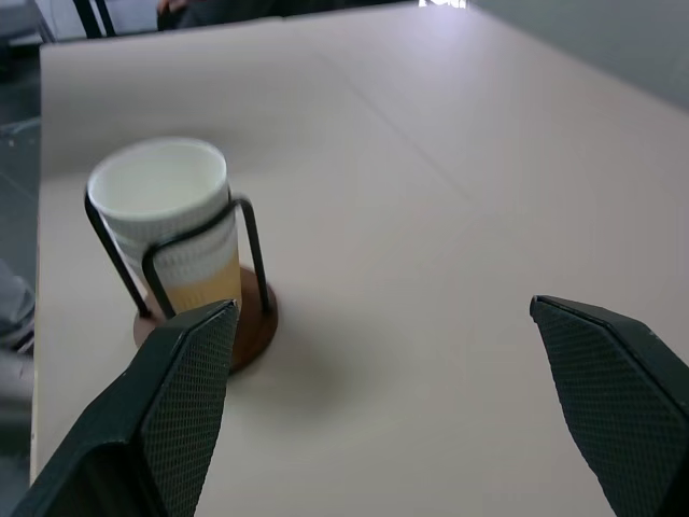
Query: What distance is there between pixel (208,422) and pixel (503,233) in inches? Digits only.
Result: 14.3
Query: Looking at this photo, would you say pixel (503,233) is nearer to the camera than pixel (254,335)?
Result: No.
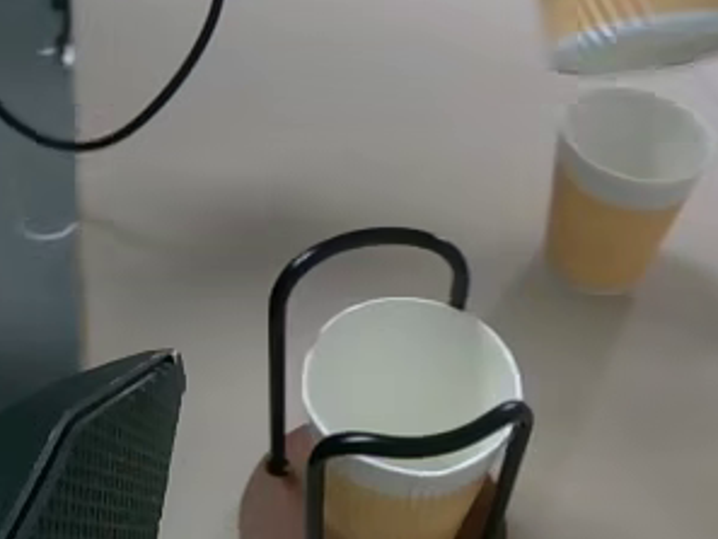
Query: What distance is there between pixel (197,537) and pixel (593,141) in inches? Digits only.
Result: 10.0
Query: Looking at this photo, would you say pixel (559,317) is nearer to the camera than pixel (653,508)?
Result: No.
